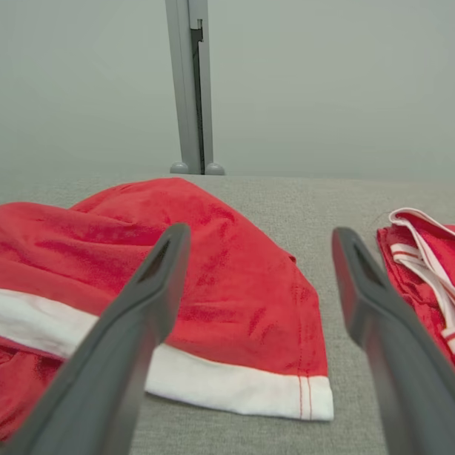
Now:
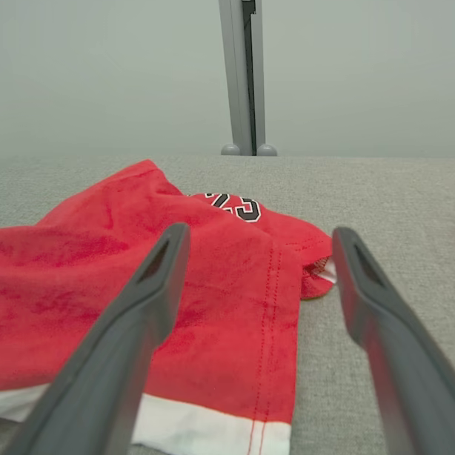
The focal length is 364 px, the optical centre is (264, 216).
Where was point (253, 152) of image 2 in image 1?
[201, 170]
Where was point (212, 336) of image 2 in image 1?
hidden
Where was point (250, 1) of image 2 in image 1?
[198, 29]
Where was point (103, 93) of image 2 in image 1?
[50, 109]
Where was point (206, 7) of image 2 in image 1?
[155, 32]
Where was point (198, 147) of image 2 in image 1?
[146, 164]
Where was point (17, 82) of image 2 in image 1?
out of view
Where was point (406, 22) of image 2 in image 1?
[340, 56]
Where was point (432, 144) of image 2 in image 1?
[366, 166]
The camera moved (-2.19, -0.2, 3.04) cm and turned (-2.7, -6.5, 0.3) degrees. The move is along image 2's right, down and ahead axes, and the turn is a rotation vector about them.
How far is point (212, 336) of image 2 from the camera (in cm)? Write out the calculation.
In image 1: hidden, so can't triangulate
Estimated depth ≈ 17.8 cm
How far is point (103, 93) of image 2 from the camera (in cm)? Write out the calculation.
In image 1: (50, 109)
Lens distortion: small
Corrected for the turn = (50, 109) rotated by (2.7, 6.5, -0.3) degrees = (99, 98)
Parallax in y = 98 - 93 = 5 px, too small to triangulate
Estimated depth ≈ 67.9 cm
